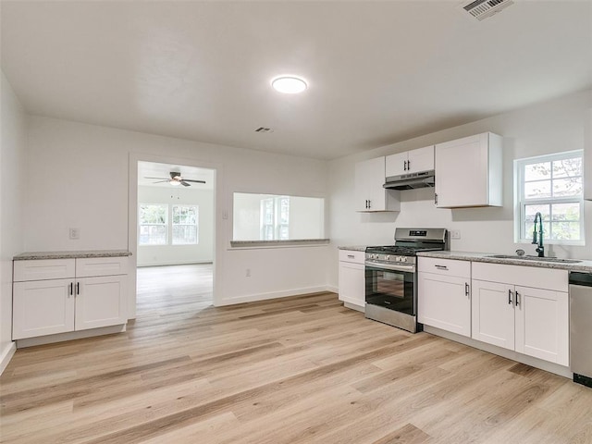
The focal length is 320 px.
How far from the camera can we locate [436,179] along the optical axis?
3.75 m

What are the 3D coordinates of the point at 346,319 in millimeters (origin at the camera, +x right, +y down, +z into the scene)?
(649, 1256, 4086)

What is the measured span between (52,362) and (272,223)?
6.67 m

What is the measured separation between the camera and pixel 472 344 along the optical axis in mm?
3188

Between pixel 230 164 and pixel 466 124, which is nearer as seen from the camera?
pixel 466 124

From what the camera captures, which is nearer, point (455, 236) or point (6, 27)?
point (6, 27)

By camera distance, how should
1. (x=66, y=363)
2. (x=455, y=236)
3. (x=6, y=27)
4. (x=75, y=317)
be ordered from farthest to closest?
(x=455, y=236) > (x=75, y=317) > (x=66, y=363) > (x=6, y=27)

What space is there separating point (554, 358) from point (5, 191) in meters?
4.77

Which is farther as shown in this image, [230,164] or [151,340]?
[230,164]

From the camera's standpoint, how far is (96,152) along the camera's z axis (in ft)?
12.9

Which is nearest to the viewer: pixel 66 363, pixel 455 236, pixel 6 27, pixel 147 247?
pixel 6 27

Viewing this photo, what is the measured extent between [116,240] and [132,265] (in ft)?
1.26

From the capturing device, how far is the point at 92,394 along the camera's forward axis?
88.7 inches

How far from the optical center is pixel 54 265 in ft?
10.5

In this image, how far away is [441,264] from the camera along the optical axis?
11.1 feet

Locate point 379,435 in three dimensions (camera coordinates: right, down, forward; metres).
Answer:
(0.48, 1.23, 1.83)

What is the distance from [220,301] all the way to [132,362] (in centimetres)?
199

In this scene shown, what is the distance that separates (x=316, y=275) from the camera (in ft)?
19.0

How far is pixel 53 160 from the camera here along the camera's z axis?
3689mm

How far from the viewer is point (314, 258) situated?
575cm

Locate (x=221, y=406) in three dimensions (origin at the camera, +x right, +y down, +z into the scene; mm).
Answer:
(-493, 1222, 2102)

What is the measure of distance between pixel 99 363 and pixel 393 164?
394 cm

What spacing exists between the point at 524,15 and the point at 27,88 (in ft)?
12.8
